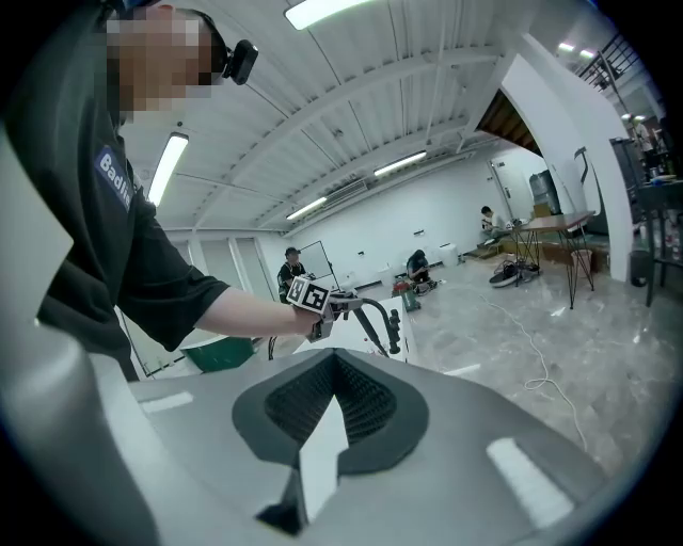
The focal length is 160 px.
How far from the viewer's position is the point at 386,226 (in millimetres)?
4565

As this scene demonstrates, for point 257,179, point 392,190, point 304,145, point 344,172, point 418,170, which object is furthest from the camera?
point 392,190

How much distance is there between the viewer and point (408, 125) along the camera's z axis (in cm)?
223.8

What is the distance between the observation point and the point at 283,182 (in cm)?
302.7

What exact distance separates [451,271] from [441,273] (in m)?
0.253

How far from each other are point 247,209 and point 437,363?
14.423 ft

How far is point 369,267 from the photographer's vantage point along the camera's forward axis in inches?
194.21

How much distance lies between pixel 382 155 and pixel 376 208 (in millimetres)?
1835

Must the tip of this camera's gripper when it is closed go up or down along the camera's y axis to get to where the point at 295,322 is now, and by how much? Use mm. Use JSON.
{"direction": "down", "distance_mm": 74}

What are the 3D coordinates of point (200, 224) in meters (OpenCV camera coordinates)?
(-2.821, -0.907, 2.652)

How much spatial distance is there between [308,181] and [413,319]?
11.261 ft

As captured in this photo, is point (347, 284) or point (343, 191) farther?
point (347, 284)

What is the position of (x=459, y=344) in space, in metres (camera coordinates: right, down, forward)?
(1.131, 0.712, 1.206)

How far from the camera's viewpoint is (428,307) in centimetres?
219.1

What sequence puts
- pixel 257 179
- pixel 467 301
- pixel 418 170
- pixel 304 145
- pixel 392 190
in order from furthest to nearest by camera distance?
pixel 392 190, pixel 418 170, pixel 257 179, pixel 304 145, pixel 467 301

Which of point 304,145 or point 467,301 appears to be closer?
point 467,301

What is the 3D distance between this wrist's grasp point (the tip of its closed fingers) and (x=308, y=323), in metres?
0.292

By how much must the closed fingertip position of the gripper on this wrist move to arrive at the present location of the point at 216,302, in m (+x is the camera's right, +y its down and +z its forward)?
(-0.246, 0.017, 0.179)

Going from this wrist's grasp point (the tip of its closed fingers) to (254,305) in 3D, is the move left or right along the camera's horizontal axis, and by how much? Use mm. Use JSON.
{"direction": "left", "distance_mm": 177}

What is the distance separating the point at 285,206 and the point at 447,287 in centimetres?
400.3

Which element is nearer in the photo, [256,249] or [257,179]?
[257,179]

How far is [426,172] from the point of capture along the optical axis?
3888mm

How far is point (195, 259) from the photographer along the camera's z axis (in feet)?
9.006

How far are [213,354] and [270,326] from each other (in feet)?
9.538

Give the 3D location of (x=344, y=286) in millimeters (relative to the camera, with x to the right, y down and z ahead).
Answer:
(194, 534, 4804)

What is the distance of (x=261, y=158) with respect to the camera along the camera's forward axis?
6.202 ft

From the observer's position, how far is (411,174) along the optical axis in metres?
3.802
